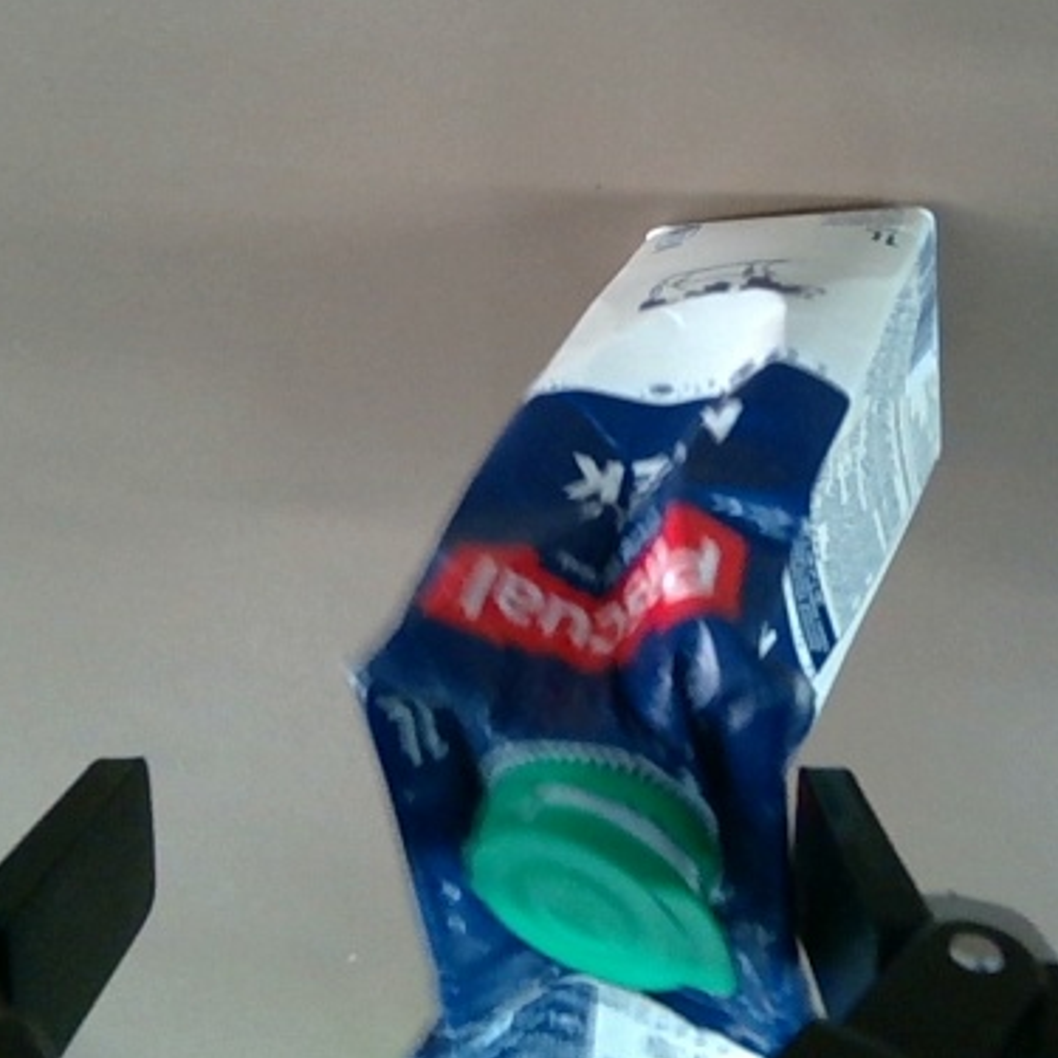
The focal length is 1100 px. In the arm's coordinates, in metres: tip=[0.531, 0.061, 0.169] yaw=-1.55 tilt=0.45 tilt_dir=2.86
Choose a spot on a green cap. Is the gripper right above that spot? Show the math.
Green cap: at (591, 850)
Spot straight below the gripper: (485, 793)
Gap right in the image ≈ 0.018 m
Gap up in the image ≈ 0.013 m (measured parallel to the ground, though from here the point appears below the landing spot)
Image right, in the arm's axes = (cos(yaw), sin(yaw)) = (cos(-1.55), sin(-1.55)) = (0.021, -1.000)
Image up, in the arm's axes = (-sin(yaw), cos(yaw)) = (1.000, 0.021)
Move = gap right × image right + gap up × image up = 0.018 × (0.021, -1.000) + 0.013 × (1.000, 0.021) = (0.013, -0.018) m
Target = tip + move = (0.531, 0.061) + (0.013, -0.018) = (0.544, 0.043) m
Distance to move = √(0.013² + (-0.018)²) = 0.022 m
Lined up (within 0.02 m)? 0.022 ≥ 0.02, so no
